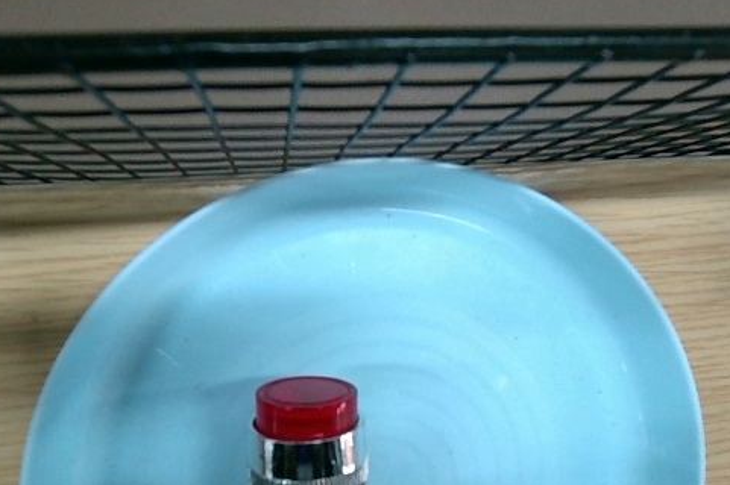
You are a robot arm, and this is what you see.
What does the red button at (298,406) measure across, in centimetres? 2.3 centimetres
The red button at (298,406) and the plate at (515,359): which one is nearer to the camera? The red button
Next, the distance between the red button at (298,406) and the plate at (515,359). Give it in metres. 0.075 metres
